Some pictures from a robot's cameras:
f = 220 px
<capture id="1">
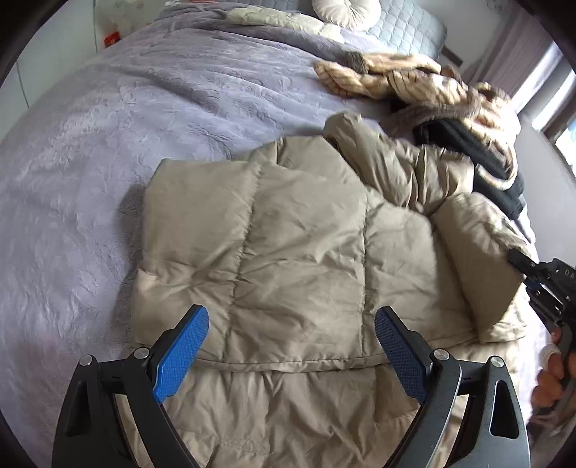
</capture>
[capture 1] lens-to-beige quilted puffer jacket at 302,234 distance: 169 millimetres
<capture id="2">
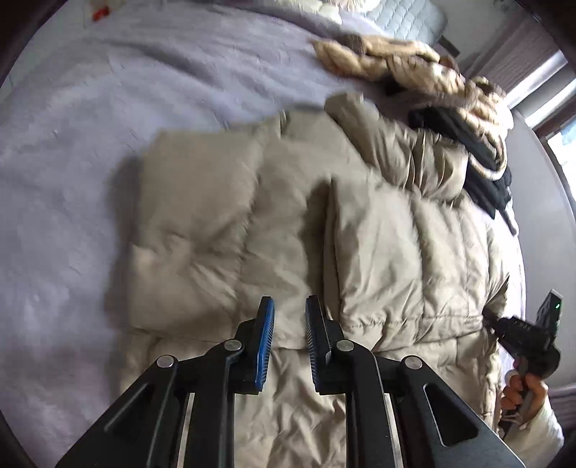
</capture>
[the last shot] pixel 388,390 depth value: 61 millimetres
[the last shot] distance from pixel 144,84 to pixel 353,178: 319 millimetres
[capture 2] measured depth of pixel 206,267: 142 millimetres
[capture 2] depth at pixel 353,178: 180 millimetres
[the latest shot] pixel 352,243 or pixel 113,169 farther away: pixel 113,169
